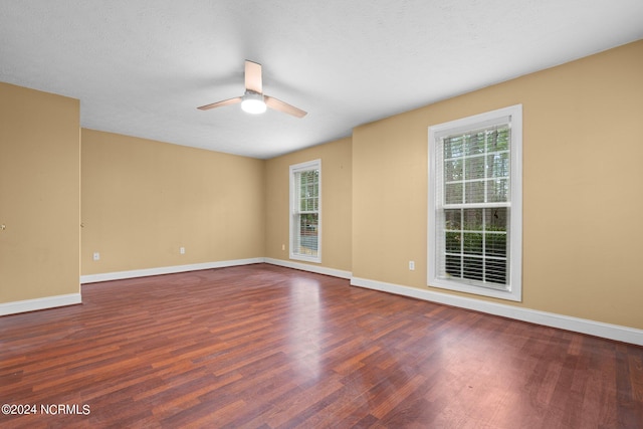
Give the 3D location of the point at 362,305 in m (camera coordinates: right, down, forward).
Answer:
(0.51, 1.16, 3.53)

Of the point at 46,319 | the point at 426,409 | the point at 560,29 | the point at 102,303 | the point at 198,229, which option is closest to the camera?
the point at 426,409

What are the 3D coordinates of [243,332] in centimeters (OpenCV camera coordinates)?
(-75, 114, 270)

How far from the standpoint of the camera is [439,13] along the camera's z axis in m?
2.12

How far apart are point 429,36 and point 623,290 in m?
2.82

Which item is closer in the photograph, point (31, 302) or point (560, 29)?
point (560, 29)

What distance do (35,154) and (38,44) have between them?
4.92ft

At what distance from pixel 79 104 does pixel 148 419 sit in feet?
13.2

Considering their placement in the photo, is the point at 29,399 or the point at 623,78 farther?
the point at 623,78

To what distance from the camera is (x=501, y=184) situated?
322 cm

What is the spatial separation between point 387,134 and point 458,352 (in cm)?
308

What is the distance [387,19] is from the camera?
218 cm

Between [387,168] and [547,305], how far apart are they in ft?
8.29

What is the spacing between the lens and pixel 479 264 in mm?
3389

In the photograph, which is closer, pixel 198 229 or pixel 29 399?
pixel 29 399

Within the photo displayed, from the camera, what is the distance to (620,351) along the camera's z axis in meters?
2.31

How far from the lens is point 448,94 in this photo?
3.49 m

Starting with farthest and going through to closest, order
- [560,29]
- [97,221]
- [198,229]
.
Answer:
[198,229], [97,221], [560,29]

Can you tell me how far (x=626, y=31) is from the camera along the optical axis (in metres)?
2.32

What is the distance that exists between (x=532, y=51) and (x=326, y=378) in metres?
3.34

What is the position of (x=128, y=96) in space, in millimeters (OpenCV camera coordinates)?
(-2465, -1498, 3559)

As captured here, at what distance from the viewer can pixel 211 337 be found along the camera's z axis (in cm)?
259

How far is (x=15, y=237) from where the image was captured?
326 cm
